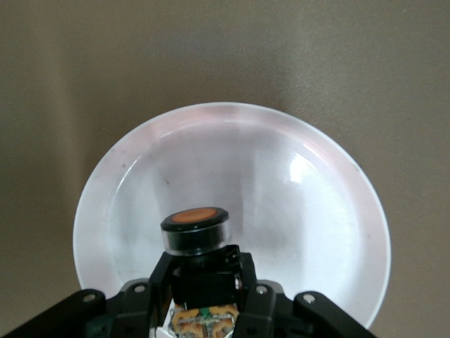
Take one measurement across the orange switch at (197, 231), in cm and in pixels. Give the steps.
Real size: about 3.2 cm
Endpoints: (162, 236), (227, 227)
Apparent size = sqrt((227 - 162)^2 + (236 - 227)^2) = 66 px
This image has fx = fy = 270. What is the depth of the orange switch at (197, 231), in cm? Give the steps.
Distance = focal length * real size / apparent size = 270 * 3.2 / 66 = 13.1 cm
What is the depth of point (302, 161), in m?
0.15
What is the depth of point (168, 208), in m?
0.17
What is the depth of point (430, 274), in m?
0.17
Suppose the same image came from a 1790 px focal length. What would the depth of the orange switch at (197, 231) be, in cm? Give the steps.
Distance = focal length * real size / apparent size = 1790 * 3.2 / 66 = 86.8 cm
